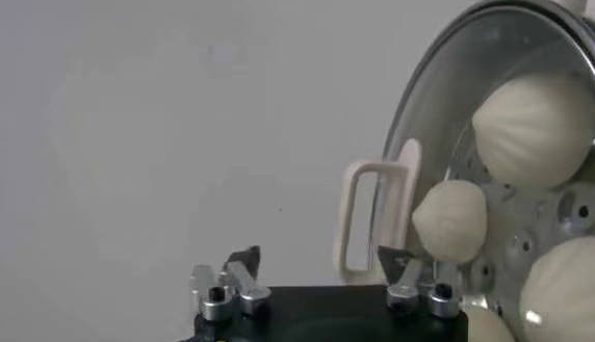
depth of the surface at (365, 241)
I need it in meters. Number only. 0.553
How far is the surface at (75, 140) from me, looking through this camera? I need it in meters. Number only. 0.517
The surface at (520, 243) or the surface at (92, 23): which one is nearer the camera? surface at (520, 243)
is the camera less than 0.21m away from the surface at (357, 85) No
Would the surface at (351, 5) be more than 0.7m from the camera in this shot? No
How much distance separates the camera from the surface at (101, 212)? I need it in meters. Number only. 0.528
Taking depth into account, what's the distance between the surface at (520, 243) and the surface at (357, 85)? I need it in meters. Number only. 0.336
